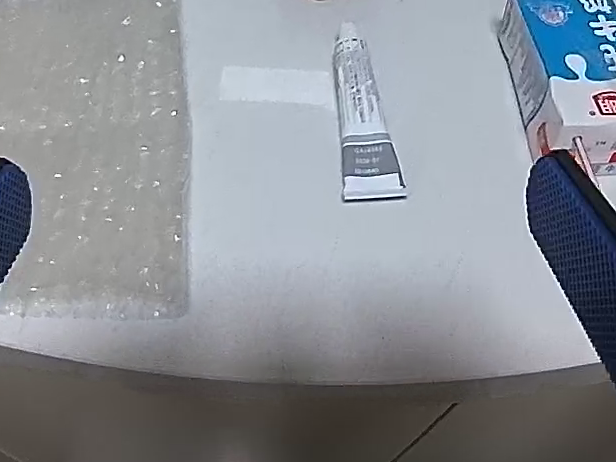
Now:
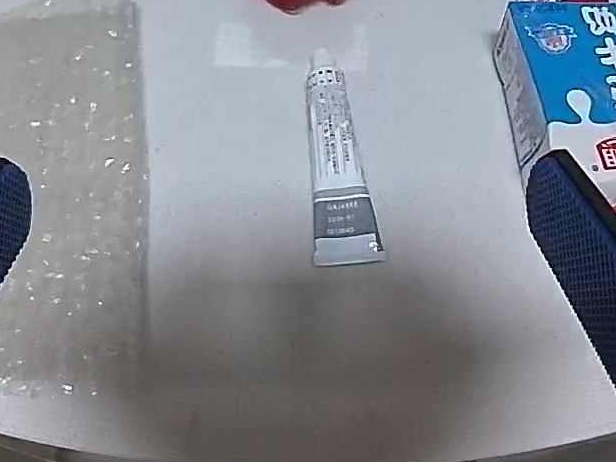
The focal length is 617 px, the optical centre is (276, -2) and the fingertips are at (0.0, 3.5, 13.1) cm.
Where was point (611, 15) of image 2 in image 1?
out of view
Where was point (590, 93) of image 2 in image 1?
[586, 57]
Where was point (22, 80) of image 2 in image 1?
[71, 43]
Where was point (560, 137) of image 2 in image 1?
[560, 91]
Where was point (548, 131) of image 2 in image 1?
[549, 86]
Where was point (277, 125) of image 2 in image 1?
[307, 86]
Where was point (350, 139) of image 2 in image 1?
[374, 95]
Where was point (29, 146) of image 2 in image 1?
[77, 100]
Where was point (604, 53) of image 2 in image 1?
[597, 26]
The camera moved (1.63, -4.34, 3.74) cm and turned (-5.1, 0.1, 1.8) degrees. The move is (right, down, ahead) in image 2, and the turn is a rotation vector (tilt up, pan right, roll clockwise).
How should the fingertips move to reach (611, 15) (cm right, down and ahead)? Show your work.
In image 1: out of view, so can't triangulate
Depth: about 28.1 cm
Right of the camera: about 17.1 cm
Down from the camera: about 0.9 cm
From the fingertips = (right, down, depth) - fingertips = (17.1, 0.9, 28.1) - (0.0, 3.5, 13.1) = (17.1, -2.6, 15.0) cm
Would closing now pinch that exact spot? no
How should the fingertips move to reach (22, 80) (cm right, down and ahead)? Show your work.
In image 1: (71, 43)
Lens distortion: large, but it mostly cancels out here
With the camera's turn undone = (71, 43) rotated by (5.1, -0.1, -1.8) degrees = (71, -6)
Disparity in y = -6 - 80 = -86 px
Pixels from centre = -6 - (-2) = -4 px
Depth = (focal length * move down - pixels from centre * move ahead) / disparity = (617 * (-4.34) - (-4) * 3.74) / (-86) = (-2677.78 - (-14.96)) / (-86) = -2662.82 / (-86) = 31.0 cm
Right of the camera: about -13.6 cm
Down from the camera: about 4.4 cm
From the fingertips = (right, down, depth) - fingertips = (-13.6, 4.4, 31.0) - (0.0, 3.5, 13.1) = (-13.6, 0.9, 17.9) cm
Would closing now pinch that exact spot? no
